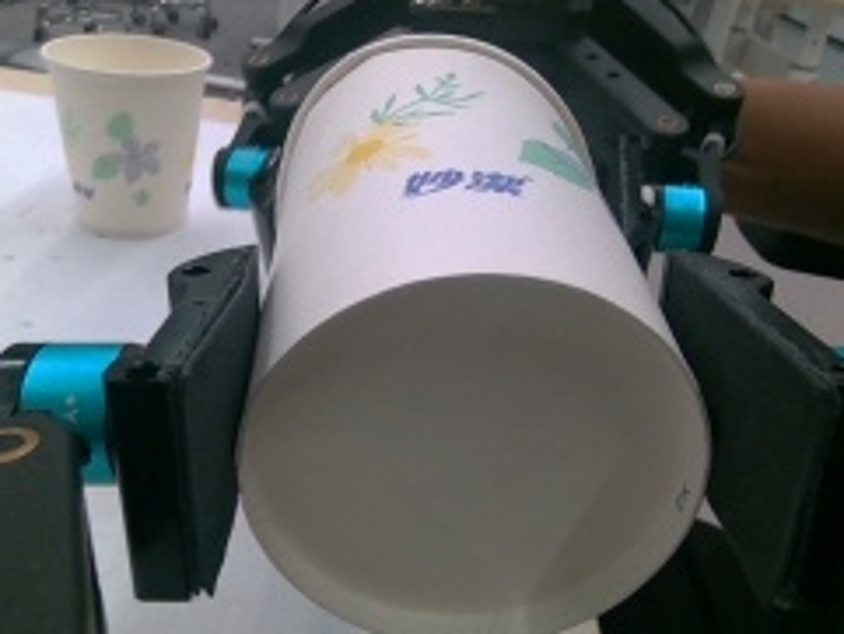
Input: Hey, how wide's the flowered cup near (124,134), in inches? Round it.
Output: Looks like 2 in.
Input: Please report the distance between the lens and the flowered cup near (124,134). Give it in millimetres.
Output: Somewhere near 330 mm.
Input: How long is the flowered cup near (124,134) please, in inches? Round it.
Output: Somewhere around 4 in.
